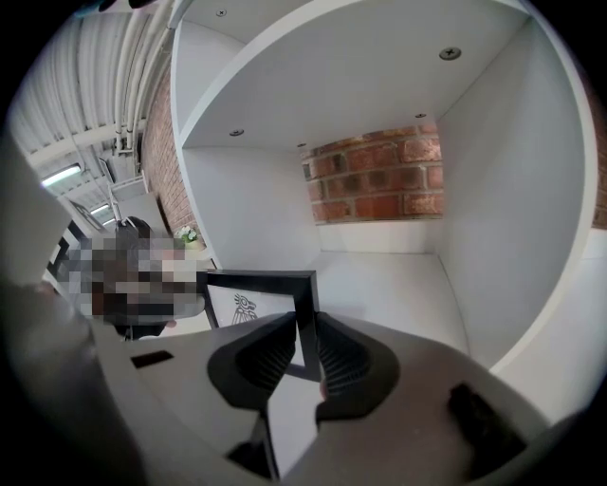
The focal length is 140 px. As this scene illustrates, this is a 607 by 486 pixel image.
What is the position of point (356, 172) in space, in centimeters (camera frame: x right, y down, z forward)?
(11.9, -16.7, 31.7)

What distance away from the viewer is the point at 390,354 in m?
0.046

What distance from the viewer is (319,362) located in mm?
110

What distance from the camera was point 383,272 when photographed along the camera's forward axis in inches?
8.78

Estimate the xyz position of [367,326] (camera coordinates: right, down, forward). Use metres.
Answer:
(0.038, 0.054, 0.079)

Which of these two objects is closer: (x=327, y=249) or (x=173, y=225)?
(x=327, y=249)

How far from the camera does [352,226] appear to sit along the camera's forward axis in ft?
0.964

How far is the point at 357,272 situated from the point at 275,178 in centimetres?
21.1

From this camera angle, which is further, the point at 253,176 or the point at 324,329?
the point at 253,176

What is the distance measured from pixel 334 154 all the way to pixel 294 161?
12.9 cm

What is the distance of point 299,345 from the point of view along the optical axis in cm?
11.2

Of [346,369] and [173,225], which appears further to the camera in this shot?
[173,225]

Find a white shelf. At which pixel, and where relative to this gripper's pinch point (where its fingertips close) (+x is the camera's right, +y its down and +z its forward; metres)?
(389,285), offset (0.132, 0.014, 0.088)

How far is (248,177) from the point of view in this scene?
0.175 meters

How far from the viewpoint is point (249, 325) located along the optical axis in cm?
8.0

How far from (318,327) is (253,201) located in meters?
0.167

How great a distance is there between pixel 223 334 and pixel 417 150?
1.347 feet

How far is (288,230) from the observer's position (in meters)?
0.249
